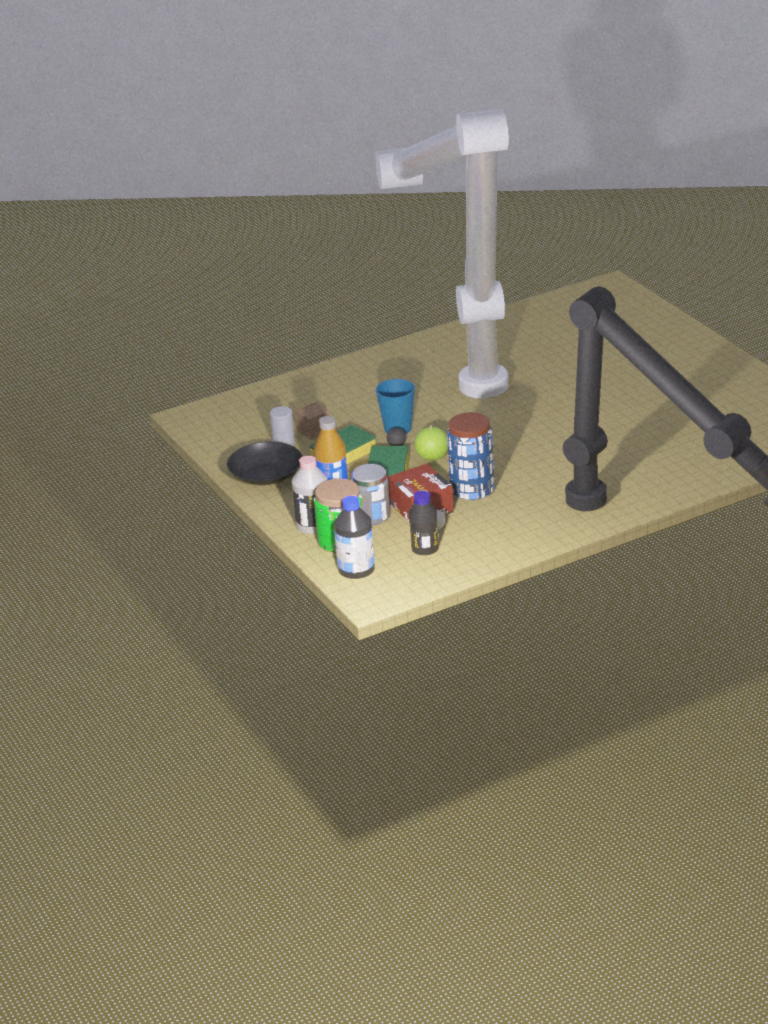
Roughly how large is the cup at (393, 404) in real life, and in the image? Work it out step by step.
Actual size ≈ 10.3 cm
Opposite edges: (393, 427), (395, 379)
Size in pixels = √((395 − 393)² + (427 − 379)²) = 48 px
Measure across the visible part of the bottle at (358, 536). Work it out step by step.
Actual size ≈ 6.7 cm
Opposite edges: (335, 539), (372, 535)
Size in pixels = √((372 − 335)² + (539 − 535)²) = 37 px
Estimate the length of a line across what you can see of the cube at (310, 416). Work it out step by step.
Actual size ≈ 6.7 cm
Opposite edges: (300, 432), (318, 405)
Size in pixels = √((318 − 300)² + (432 − 405)²) = 32 px
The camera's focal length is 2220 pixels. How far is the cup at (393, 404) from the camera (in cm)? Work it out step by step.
Depth = focal length × actual size ÷ size in pixels = 2220 × 10.3 ÷ 48 = 476.4 cm
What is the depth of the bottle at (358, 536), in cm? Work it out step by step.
Depth = focal length × actual size ÷ size in pixels = 2220 × 6.7 ÷ 37 = 402.0 cm
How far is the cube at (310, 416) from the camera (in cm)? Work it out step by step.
Depth = focal length × actual size ÷ size in pixels = 2220 × 6.7 ÷ 32 = 464.8 cm
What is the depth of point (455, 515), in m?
4.23
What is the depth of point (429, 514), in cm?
407.4
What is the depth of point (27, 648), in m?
5.46
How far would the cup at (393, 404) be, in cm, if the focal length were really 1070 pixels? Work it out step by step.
Depth = focal length × actual size ÷ size in pixels = 1070 × 10.3 ÷ 48 = 229.6 cm
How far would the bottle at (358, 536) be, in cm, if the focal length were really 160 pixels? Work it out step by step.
Depth = focal length × actual size ÷ size in pixels = 160 × 6.7 ÷ 37 = 29.0 cm
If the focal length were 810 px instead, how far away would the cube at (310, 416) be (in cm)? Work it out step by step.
Depth = focal length × actual size ÷ size in pixels = 810 × 6.7 ÷ 32 = 169.6 cm
